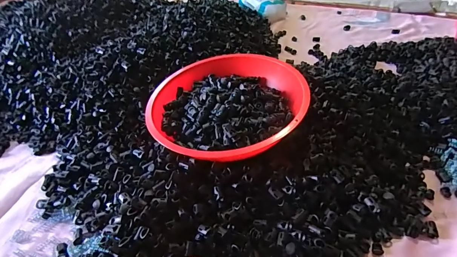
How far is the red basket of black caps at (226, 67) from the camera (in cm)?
47.3
